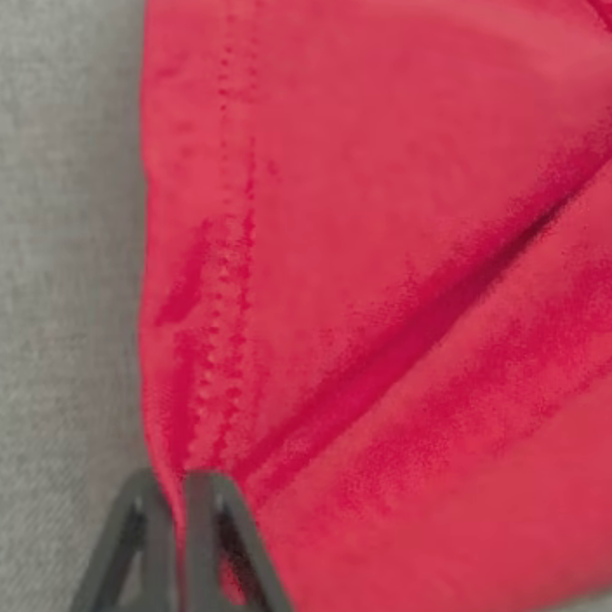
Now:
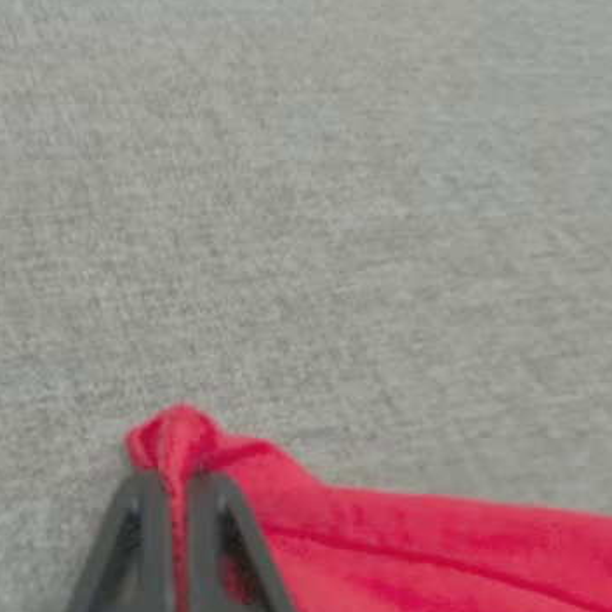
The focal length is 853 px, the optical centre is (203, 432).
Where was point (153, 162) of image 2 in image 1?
out of view
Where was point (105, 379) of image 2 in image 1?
out of view
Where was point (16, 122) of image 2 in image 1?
out of view
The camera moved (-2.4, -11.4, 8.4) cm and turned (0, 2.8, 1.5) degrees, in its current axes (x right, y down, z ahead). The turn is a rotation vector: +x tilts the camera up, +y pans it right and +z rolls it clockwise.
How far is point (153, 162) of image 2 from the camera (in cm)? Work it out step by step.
Same point in image 1: out of view, so can't triangulate
Depth by eye ~ 14.6 cm
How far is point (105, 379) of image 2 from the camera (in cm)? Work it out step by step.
Same point in image 1: out of view, so can't triangulate
Depth by eye ~ 11.6 cm
